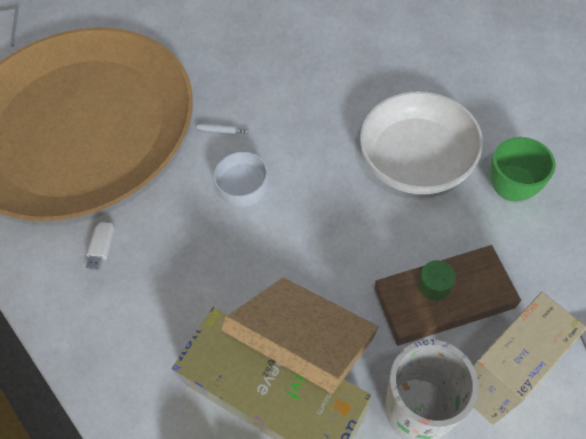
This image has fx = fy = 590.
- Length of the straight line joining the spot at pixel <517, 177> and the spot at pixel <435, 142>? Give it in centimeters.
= 8.5
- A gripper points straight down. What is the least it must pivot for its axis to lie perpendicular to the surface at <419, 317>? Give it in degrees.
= 0
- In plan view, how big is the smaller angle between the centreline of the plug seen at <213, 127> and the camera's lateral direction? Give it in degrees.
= 10
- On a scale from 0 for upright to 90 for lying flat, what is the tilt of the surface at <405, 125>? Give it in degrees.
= 88
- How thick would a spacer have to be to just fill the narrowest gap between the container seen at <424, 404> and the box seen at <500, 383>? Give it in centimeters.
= 0.5
